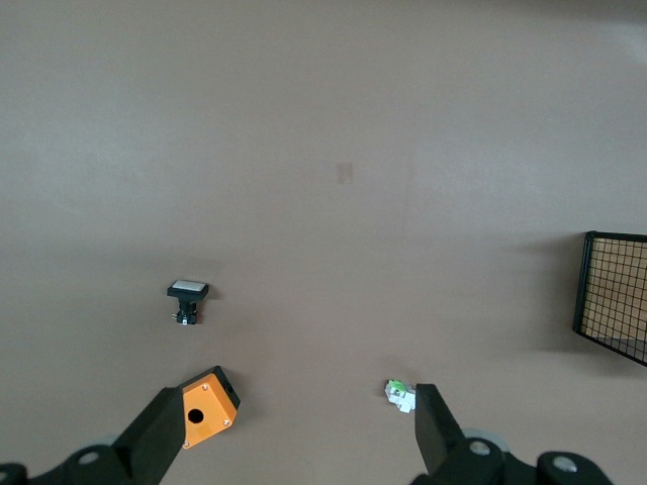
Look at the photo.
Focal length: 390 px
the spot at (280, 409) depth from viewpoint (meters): 0.600
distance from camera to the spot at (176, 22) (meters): 0.539
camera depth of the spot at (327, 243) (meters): 0.575
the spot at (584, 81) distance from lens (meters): 0.561
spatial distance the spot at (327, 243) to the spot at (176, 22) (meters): 0.372
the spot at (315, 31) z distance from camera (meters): 0.545
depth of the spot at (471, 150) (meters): 0.567
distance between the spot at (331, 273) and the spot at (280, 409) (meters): 0.226
